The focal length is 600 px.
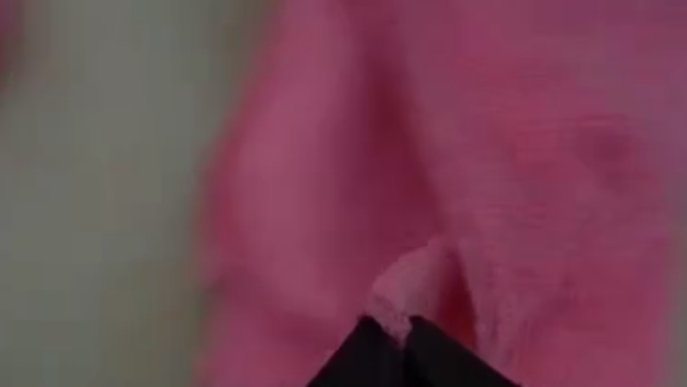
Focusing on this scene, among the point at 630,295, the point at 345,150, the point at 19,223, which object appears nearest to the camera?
the point at 19,223

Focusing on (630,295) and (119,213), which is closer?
(119,213)

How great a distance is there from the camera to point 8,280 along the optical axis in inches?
5.66

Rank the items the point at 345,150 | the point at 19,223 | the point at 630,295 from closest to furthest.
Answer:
the point at 19,223 → the point at 345,150 → the point at 630,295

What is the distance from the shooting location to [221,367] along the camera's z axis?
0.512 feet

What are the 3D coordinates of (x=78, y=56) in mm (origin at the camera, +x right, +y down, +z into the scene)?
(-69, -35, 159)

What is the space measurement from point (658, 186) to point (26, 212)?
19.5 centimetres

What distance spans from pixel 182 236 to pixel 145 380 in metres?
0.04

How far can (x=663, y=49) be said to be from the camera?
0.697ft

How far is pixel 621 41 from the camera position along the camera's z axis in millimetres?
206

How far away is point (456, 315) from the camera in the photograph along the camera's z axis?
0.17m

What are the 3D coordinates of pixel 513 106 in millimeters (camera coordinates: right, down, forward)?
(52, -26, 184)

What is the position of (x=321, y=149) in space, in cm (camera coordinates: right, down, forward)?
(-0.6, -1.2, 16.6)

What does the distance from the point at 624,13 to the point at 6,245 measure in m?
0.20

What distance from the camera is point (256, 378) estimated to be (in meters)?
0.16

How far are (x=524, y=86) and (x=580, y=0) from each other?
0.04m

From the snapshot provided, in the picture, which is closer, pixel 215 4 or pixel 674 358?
pixel 215 4

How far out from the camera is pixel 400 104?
172mm

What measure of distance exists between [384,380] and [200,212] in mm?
99

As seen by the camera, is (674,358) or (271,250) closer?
(271,250)

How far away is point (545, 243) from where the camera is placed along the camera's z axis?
0.18 m

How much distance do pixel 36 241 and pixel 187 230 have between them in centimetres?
3.7

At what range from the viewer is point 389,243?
16.7 centimetres
